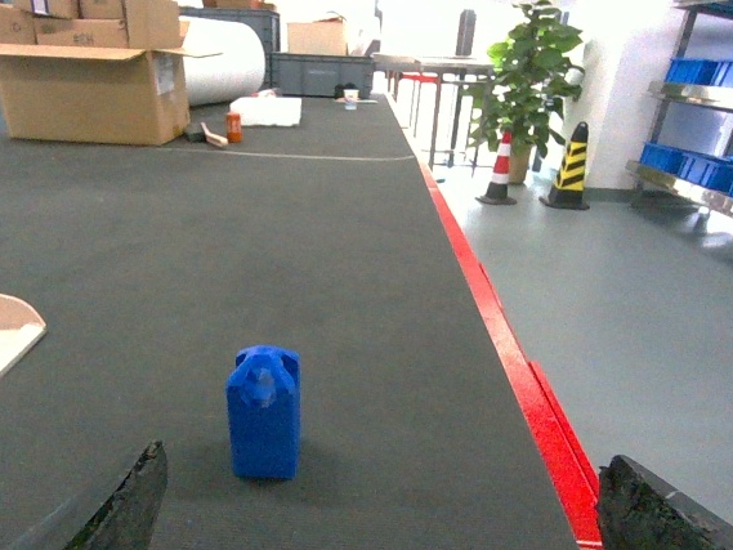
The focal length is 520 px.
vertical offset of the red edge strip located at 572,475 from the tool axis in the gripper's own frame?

down 8.6in

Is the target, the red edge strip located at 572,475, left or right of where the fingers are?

right

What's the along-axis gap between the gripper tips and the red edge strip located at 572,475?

approximately 7.7in

